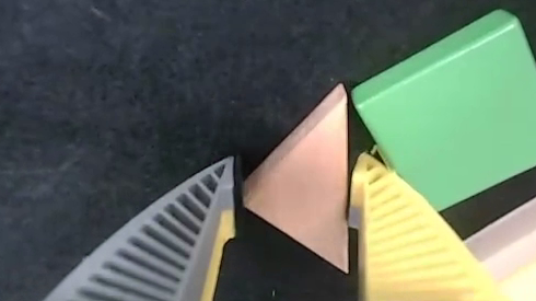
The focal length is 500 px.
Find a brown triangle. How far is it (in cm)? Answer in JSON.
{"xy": [303, 201], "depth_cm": 11.6}
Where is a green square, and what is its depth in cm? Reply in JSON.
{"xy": [455, 114], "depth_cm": 10.6}
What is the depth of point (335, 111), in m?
0.109
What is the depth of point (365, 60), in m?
0.108
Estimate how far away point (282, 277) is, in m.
0.134
